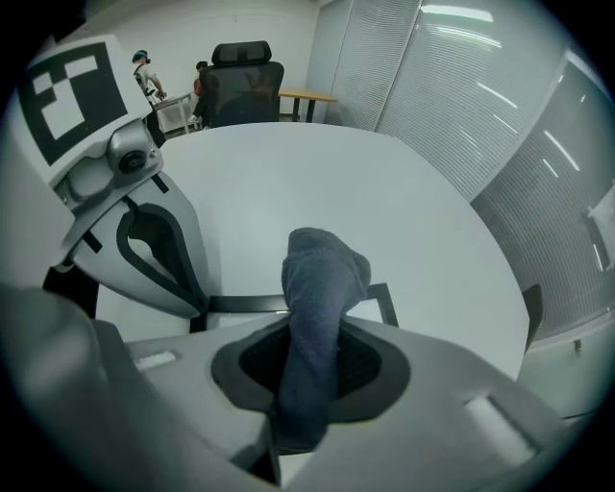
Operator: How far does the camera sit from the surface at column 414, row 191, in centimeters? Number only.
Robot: 29
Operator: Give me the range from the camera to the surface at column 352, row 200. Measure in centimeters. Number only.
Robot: 23
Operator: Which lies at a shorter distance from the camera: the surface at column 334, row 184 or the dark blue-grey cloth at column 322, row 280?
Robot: dark blue-grey cloth at column 322, row 280
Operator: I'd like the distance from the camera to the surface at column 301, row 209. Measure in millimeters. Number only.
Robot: 201
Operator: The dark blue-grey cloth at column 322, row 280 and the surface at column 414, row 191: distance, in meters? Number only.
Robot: 0.34
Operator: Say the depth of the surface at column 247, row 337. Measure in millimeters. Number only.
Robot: 63
